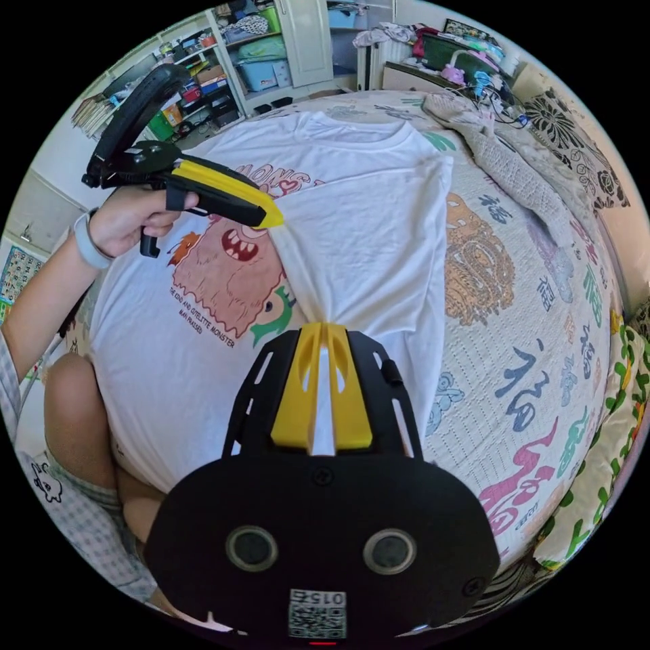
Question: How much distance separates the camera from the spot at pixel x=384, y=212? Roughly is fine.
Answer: Its depth is about 19 cm.

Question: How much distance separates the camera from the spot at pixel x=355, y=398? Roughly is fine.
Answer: Its depth is about 7 cm.

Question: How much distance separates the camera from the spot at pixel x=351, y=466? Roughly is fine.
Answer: Its depth is about 5 cm.

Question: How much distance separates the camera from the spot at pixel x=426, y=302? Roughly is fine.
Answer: Its depth is about 17 cm.

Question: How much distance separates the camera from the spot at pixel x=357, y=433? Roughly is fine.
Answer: Its depth is about 6 cm.

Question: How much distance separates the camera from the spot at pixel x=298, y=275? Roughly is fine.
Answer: Its depth is about 18 cm.

